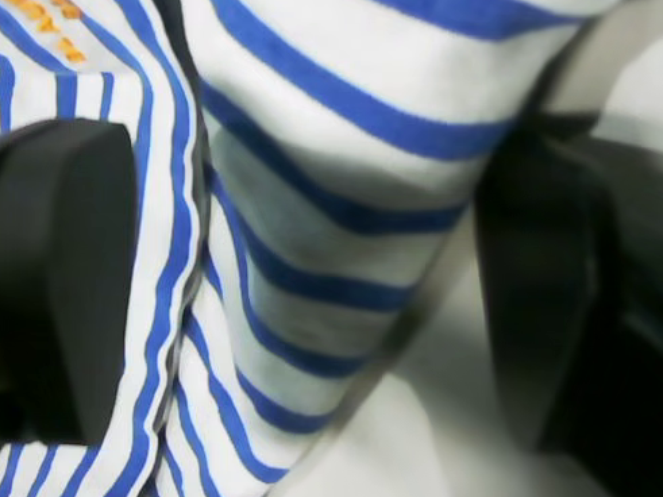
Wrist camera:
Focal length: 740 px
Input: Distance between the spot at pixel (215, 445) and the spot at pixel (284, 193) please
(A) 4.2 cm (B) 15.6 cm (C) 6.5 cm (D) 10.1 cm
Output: C
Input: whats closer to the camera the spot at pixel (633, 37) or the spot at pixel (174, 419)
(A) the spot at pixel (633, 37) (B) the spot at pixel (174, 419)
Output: A
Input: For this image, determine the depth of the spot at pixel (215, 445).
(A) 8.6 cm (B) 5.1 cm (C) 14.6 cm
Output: C
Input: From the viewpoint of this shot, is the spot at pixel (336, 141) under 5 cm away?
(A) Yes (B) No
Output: B
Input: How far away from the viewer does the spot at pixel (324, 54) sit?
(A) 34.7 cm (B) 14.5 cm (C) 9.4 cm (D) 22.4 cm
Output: C
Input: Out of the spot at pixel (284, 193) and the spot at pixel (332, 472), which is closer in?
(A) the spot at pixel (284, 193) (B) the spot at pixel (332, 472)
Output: A
